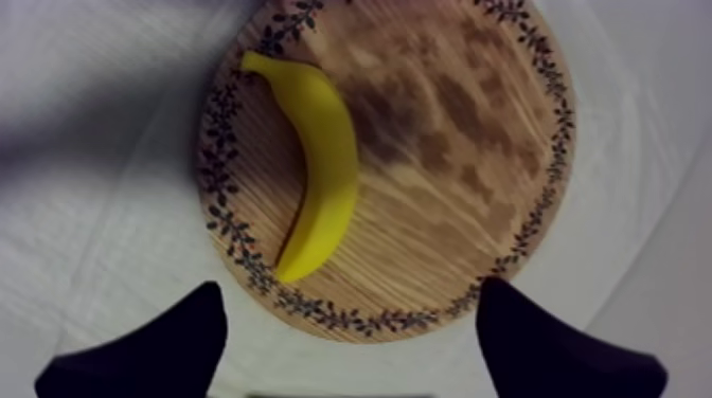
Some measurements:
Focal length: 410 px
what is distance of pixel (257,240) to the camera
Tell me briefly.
265 millimetres or so.
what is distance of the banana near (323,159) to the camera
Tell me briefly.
236 millimetres or so.
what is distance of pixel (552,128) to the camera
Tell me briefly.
317 millimetres or so.
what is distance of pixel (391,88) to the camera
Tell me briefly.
266 millimetres or so.
